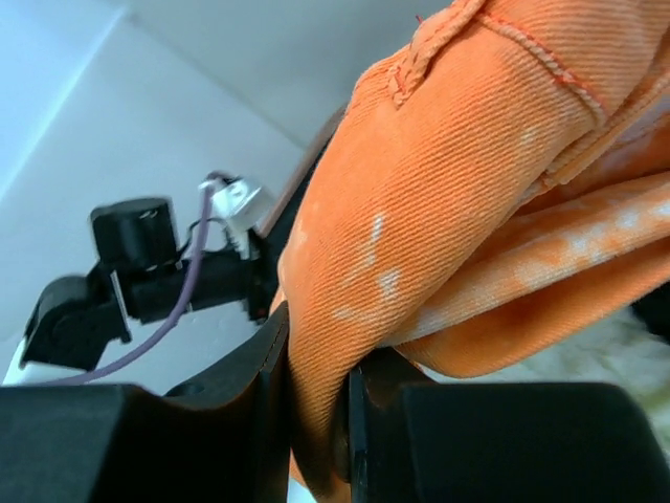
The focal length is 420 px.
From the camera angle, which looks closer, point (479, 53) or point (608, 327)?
point (479, 53)

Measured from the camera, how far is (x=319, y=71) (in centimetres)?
66.2

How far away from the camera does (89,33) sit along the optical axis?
681 millimetres

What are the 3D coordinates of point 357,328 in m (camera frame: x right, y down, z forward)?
(0.004, 0.016, 0.091)

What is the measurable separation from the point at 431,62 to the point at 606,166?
67 millimetres

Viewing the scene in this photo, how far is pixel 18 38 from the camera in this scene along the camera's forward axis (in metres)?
0.626

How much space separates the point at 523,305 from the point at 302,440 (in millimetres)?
85

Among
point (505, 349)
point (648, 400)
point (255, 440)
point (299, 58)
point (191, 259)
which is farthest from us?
point (299, 58)

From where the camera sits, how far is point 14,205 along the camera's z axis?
0.651 metres

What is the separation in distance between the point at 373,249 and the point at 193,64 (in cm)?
82.8

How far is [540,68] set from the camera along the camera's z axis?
0.254ft

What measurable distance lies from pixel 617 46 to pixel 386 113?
0.046 m

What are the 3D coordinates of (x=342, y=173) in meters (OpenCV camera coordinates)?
(0.001, -0.020, 0.101)

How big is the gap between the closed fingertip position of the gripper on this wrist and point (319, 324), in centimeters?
5.5

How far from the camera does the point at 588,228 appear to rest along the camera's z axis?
0.114 m

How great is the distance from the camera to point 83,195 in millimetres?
709

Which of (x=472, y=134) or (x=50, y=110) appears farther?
(x=50, y=110)

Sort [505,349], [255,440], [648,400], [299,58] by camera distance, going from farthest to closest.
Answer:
[299,58] → [648,400] → [505,349] → [255,440]

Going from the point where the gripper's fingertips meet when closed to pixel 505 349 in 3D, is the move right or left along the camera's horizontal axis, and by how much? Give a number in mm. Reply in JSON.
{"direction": "right", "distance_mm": 62}

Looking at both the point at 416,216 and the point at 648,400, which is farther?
the point at 648,400

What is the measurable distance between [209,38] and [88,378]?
1.813 ft

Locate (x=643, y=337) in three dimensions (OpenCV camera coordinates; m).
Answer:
(0.259, 0.070, 0.346)

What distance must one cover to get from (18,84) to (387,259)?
0.790m

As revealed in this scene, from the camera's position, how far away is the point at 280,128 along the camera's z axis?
36.60 inches

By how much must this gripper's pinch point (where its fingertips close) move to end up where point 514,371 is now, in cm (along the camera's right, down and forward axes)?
(16.9, 8.9, 23.1)

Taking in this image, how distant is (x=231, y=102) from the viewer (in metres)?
0.853

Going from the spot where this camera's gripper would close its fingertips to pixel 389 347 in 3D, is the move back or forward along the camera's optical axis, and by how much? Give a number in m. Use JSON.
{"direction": "back", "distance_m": 0.052}
